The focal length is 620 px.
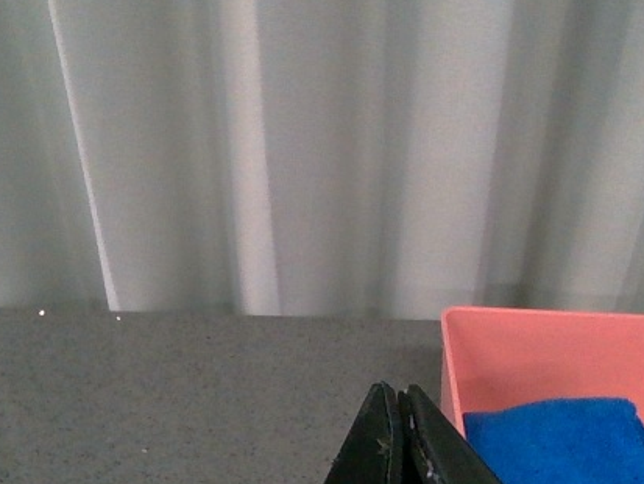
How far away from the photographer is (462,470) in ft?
0.248

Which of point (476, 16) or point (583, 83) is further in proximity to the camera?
point (583, 83)

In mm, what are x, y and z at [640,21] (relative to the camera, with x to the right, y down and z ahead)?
(241, -168, 471)

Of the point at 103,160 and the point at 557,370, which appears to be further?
the point at 103,160

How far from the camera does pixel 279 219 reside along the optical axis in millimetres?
574

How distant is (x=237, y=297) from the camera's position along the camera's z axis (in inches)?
25.20

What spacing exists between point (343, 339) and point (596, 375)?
0.227 meters

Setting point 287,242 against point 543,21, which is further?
point 287,242

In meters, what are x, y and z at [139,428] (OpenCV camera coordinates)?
(-0.144, 0.148, 0.487)

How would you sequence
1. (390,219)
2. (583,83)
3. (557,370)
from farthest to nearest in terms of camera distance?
(390,219), (583,83), (557,370)

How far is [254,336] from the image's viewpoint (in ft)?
1.950

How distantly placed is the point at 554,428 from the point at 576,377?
11.1 centimetres

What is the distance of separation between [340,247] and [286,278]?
61 mm

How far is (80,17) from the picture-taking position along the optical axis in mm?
493

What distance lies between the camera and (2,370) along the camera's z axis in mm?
550

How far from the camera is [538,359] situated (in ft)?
1.509

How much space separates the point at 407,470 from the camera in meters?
0.084

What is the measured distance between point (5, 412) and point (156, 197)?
0.228 metres

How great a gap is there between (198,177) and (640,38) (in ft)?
1.304

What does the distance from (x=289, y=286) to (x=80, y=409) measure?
219 millimetres

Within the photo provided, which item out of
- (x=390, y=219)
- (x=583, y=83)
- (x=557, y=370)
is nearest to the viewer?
(x=557, y=370)

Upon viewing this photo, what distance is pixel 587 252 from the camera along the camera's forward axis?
0.573 metres

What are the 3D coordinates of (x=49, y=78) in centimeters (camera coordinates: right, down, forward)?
(-24.6, -14.7, 56.3)
